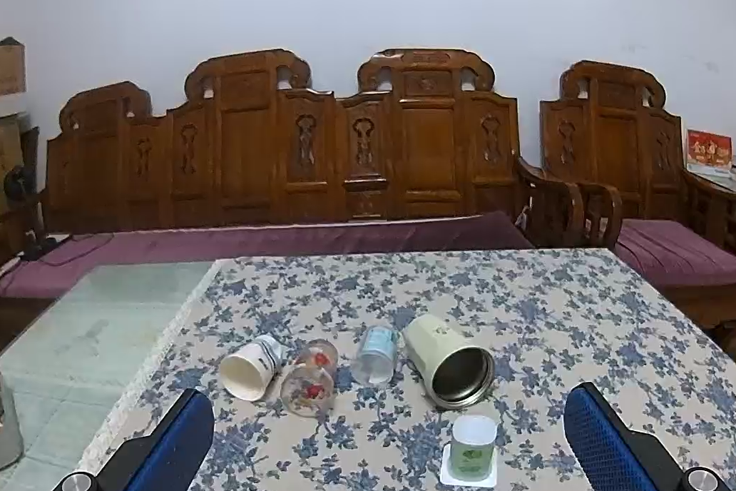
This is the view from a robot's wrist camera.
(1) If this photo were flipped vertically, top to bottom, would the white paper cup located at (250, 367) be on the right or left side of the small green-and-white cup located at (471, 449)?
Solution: Left
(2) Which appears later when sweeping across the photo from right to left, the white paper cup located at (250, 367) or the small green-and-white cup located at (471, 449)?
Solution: The white paper cup
